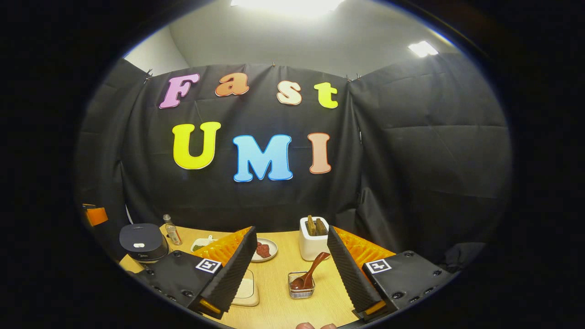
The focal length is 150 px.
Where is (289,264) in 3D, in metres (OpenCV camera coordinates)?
(-0.017, 0.460, 0.480)

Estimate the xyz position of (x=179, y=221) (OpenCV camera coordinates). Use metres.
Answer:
(-0.722, 0.390, 0.655)

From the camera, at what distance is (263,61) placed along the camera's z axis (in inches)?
36.45

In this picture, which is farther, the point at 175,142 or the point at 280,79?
the point at 280,79

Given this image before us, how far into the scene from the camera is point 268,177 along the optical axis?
86.7 centimetres

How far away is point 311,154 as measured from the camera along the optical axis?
3.233 ft

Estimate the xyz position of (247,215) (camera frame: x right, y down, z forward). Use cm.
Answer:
(-27.8, 33.1, 81.5)

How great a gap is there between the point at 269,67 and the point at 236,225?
1.324 meters

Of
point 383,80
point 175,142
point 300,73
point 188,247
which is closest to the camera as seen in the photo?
point 188,247

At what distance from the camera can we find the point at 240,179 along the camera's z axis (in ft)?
2.627

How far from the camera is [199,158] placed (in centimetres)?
70.5

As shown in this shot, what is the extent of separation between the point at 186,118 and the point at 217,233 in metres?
0.807

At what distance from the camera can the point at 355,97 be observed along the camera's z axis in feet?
3.637

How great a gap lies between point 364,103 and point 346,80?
0.445 metres

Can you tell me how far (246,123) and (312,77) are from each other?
2.556 feet

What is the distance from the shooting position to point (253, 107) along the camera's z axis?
839mm

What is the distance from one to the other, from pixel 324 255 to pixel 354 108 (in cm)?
128.6

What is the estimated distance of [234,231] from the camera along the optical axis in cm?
78.0

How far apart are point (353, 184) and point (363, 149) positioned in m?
0.322

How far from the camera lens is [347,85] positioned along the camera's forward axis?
3.897 feet

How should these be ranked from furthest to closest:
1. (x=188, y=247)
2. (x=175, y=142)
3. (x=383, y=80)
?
(x=383, y=80) > (x=175, y=142) > (x=188, y=247)

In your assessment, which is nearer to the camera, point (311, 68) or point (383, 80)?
point (383, 80)
